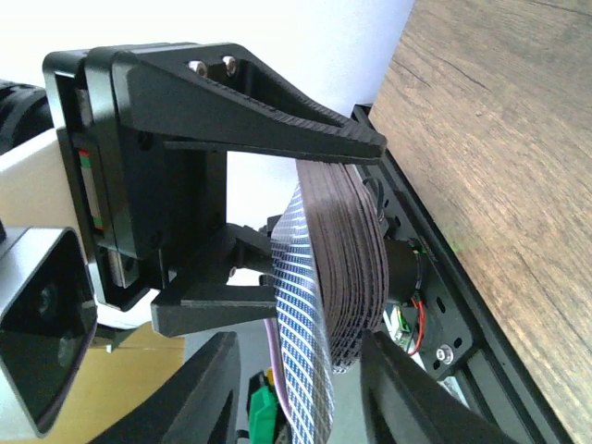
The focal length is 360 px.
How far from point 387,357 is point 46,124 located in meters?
0.149

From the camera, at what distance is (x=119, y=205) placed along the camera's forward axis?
0.398ft

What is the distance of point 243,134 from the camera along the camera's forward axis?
0.105 m

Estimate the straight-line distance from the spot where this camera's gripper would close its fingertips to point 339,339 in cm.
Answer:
1.3

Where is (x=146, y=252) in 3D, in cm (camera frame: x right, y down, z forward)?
(-5.5, 1.1, 13.4)

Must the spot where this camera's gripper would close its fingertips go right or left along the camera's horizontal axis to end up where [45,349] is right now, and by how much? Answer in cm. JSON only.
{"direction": "left", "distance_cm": 6.4}

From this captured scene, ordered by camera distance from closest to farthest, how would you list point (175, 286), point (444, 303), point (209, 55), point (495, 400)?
point (209, 55), point (175, 286), point (495, 400), point (444, 303)

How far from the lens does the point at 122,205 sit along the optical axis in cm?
12.1

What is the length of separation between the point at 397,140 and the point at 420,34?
4.65 inches

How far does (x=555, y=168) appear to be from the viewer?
234 millimetres

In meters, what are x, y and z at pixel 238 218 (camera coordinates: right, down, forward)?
(-0.107, -0.006, 0.693)

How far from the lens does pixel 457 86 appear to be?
1.097 ft

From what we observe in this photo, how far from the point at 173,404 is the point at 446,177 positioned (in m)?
0.332

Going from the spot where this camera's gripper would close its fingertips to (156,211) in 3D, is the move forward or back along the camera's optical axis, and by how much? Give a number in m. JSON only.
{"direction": "forward", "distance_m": 0.038}

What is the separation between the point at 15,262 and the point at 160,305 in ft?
0.204

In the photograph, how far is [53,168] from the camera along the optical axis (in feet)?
0.380

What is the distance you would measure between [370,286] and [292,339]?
29 mm

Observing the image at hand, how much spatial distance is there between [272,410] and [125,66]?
147.5 centimetres

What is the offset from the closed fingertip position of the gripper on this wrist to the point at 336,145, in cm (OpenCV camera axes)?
(1.1, -5.7, 1.3)

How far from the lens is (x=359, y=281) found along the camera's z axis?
3.70 inches

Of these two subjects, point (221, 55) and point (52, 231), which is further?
point (221, 55)

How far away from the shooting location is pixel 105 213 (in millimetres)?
125

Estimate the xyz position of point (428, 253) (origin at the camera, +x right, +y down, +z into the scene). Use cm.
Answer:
(12.7, 3.0, 34.0)

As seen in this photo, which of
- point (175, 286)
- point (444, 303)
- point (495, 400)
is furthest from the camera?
point (444, 303)

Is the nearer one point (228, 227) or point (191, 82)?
point (191, 82)

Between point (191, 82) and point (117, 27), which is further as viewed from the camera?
point (117, 27)

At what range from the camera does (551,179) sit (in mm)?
235
